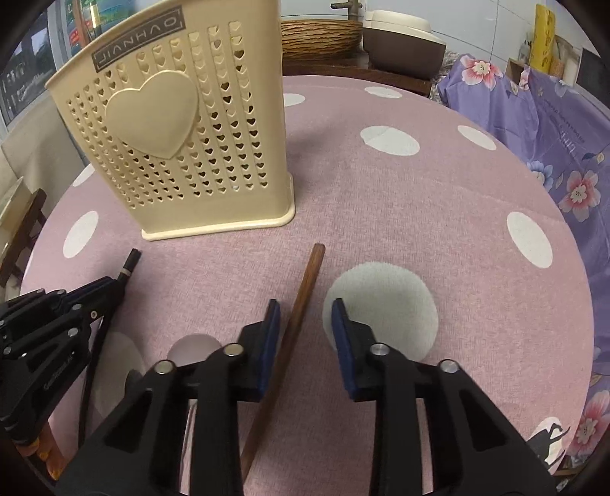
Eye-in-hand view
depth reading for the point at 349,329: 9 cm
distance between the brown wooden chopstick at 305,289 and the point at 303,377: 5 cm
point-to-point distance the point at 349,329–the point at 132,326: 14 cm
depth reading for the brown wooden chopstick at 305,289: 13 cm
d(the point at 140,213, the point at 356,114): 28 cm
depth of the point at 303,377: 11 cm
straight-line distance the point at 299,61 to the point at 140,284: 70 cm
